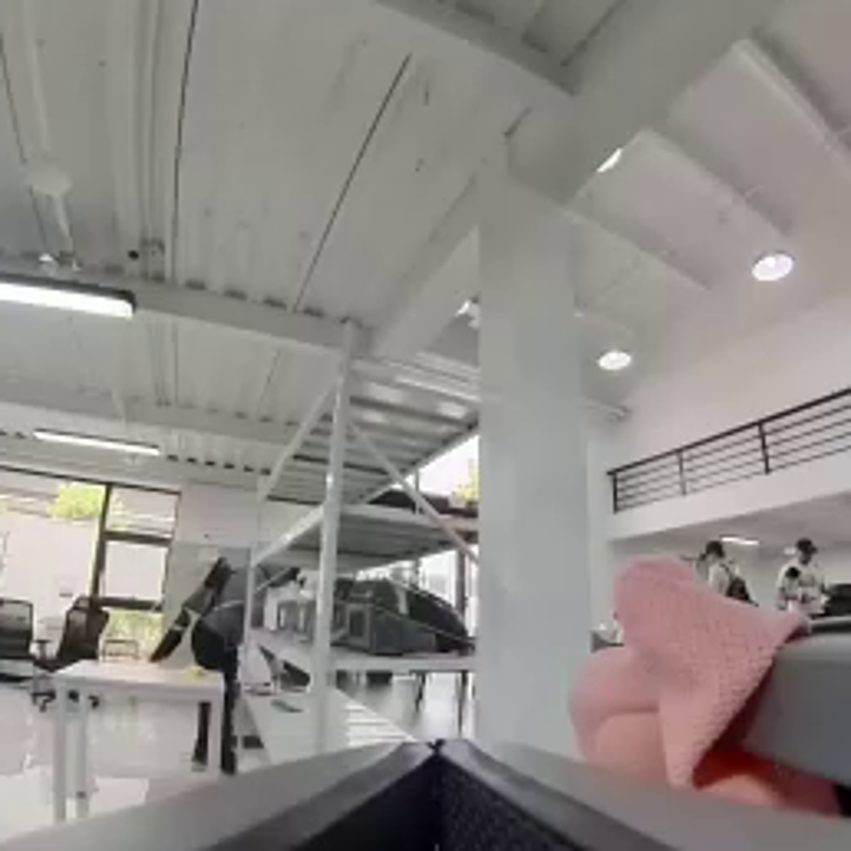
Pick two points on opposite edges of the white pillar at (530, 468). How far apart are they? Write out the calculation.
Real size ≈ 29.2 cm
Opposite edges: (483, 468), (585, 468)
Apparent size = 585 - 483 = 102 px
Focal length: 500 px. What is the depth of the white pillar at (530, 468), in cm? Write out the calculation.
Depth = focal length · real size / apparent size = 500 · 29.2 / 102 = 143.1 cm
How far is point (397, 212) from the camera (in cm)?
210.2
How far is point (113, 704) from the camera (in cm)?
381.8
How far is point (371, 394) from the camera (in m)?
1.630
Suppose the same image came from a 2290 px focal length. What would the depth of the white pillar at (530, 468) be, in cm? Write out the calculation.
Depth = focal length · real size / apparent size = 2290 · 29.2 / 102 = 655.6 cm
